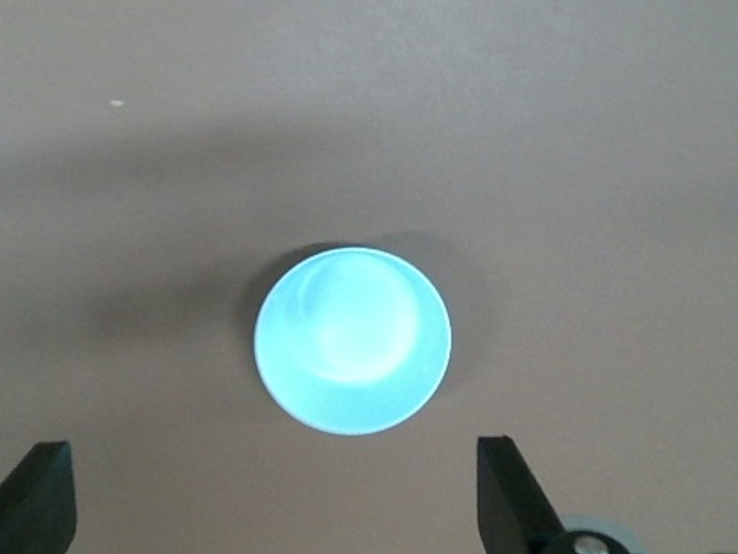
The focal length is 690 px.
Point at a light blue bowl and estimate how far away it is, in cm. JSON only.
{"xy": [354, 324], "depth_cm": 46.2}
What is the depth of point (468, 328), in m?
0.468
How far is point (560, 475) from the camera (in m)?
0.482
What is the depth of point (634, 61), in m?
0.442
